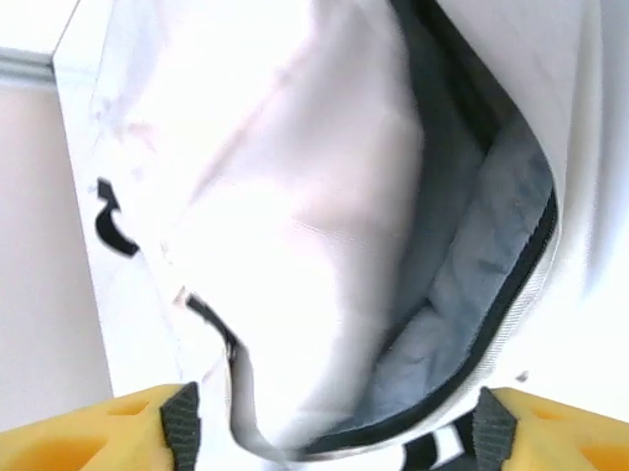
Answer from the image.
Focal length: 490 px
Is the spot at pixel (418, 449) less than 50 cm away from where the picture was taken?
Yes.
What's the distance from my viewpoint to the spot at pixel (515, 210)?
21.7 cm.
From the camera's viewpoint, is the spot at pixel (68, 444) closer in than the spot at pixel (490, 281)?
Yes.
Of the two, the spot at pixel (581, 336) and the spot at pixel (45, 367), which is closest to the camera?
The spot at pixel (581, 336).
